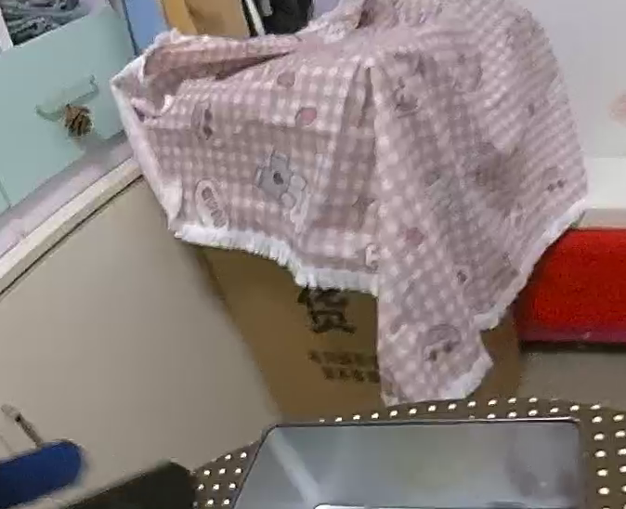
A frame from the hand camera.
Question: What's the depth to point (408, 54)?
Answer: Estimated at 76.4 cm.

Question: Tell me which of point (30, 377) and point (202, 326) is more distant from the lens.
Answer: Point (202, 326) is more distant.

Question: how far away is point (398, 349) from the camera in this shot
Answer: About 74.2 cm.

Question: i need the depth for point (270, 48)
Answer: Its depth is about 106.3 cm.

